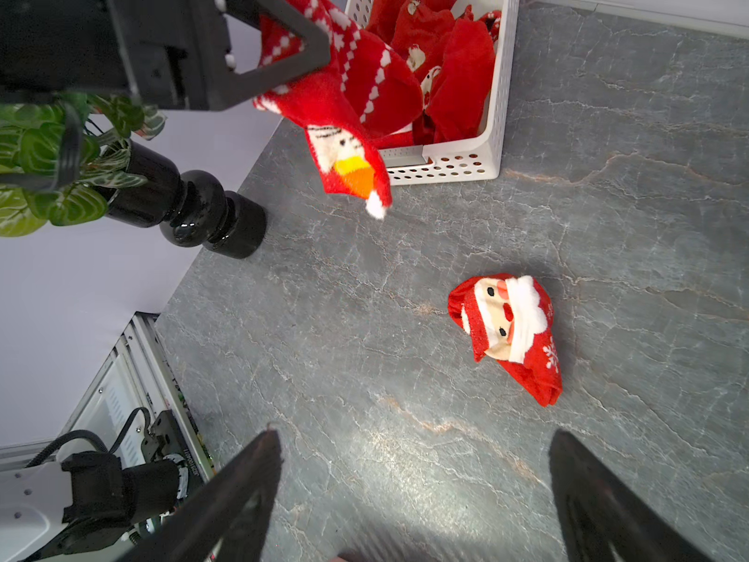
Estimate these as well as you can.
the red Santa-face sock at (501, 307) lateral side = right
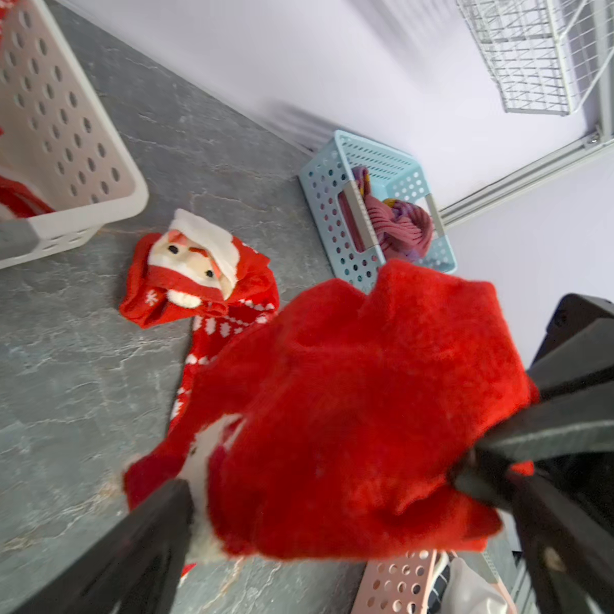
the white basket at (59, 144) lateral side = left
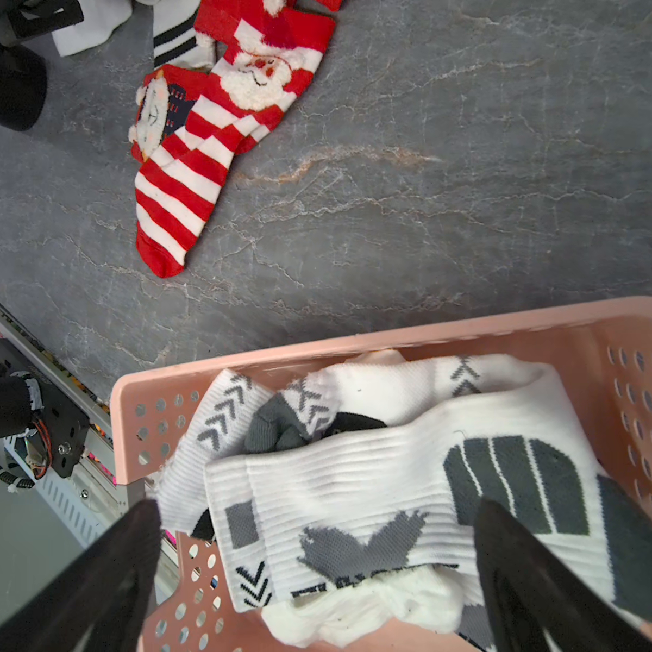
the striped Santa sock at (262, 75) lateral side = left
